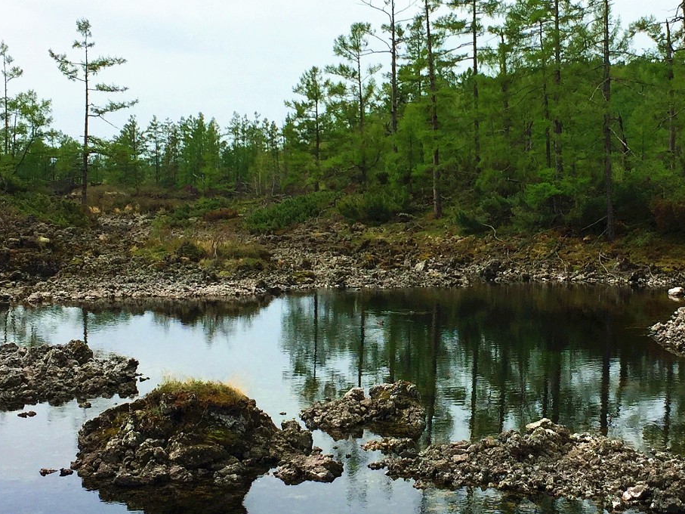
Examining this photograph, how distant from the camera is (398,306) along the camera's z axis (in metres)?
35.3

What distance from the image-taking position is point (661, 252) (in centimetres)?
4096

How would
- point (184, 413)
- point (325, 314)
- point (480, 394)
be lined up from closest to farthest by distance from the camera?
point (184, 413) → point (480, 394) → point (325, 314)

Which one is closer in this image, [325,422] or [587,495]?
[587,495]

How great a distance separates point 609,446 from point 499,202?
35.2 meters

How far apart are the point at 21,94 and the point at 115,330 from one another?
58.3 meters

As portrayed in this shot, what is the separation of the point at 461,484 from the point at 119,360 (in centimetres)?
1175

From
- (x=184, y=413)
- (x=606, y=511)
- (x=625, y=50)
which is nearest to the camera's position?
(x=606, y=511)

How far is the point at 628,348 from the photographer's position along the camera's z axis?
24907 mm

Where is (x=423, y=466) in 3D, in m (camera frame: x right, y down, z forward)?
(1.36, 3.41, 15.16)

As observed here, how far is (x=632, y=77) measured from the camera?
4831 cm

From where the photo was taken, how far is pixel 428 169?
55.1 metres

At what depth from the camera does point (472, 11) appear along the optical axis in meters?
56.0

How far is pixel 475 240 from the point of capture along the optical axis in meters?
47.3

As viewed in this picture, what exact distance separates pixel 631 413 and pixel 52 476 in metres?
10.7

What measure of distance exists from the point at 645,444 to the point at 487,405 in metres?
4.37

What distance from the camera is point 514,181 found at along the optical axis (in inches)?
2045

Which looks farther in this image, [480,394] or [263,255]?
[263,255]

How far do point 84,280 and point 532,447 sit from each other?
100 ft

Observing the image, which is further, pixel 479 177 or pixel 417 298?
pixel 479 177

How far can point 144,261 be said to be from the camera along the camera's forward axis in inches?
1853

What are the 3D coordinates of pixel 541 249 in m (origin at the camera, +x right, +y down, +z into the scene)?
(9.87, -0.36, 44.71)

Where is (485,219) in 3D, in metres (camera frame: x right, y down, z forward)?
(7.76, -2.03, 49.01)
